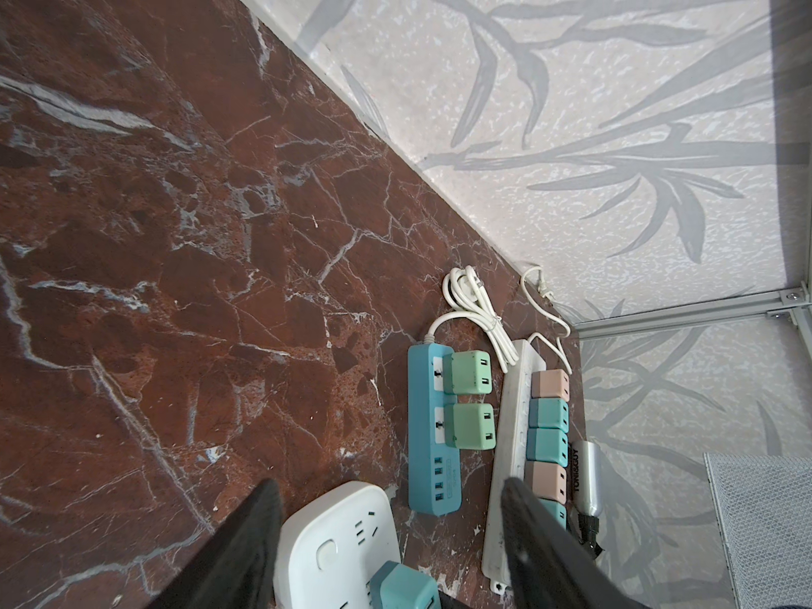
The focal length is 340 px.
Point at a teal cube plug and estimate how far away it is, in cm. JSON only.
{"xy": [469, 364], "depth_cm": 35.5}
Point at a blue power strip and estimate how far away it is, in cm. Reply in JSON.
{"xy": [435, 460], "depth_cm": 35.1}
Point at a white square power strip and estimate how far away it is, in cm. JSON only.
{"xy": [337, 540], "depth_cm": 25.6}
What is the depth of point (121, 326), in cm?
21.3
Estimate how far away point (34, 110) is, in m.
0.203
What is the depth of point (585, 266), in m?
0.664
